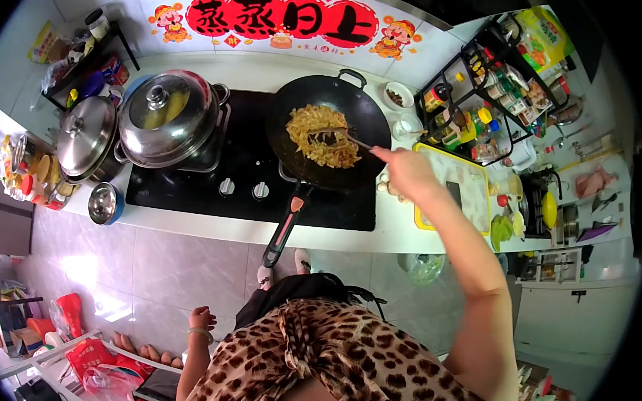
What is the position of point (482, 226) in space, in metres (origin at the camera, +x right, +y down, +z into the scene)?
(0.666, 0.099, 0.761)

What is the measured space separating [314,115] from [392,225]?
39.1cm

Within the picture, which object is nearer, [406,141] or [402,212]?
[402,212]

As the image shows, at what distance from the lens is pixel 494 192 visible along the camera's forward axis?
32.88 inches

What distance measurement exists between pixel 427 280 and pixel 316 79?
2.527 ft

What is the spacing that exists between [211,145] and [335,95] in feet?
1.25

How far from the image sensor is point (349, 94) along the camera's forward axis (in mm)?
592

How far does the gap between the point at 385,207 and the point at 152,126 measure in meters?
0.71

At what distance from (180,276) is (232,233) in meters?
0.87

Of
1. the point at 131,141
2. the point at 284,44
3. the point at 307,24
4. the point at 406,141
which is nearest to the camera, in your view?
the point at 131,141

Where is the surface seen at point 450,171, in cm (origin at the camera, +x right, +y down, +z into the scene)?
(49.9, -11.1, 77.0)

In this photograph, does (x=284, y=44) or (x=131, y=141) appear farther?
(x=284, y=44)

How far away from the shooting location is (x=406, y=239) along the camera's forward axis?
26.19 inches

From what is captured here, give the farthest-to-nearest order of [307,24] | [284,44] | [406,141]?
[406,141], [284,44], [307,24]

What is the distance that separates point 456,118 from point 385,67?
0.988 feet

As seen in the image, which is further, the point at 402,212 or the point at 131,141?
the point at 402,212

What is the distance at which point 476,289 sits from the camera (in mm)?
280

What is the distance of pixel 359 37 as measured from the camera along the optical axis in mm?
558

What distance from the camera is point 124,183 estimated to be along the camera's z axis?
0.48 metres

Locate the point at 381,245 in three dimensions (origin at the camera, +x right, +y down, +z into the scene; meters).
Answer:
(0.182, 0.130, 0.652)

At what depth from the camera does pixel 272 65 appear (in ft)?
2.20

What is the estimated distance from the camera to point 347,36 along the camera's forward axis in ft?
1.83

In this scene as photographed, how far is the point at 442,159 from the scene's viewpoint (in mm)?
773
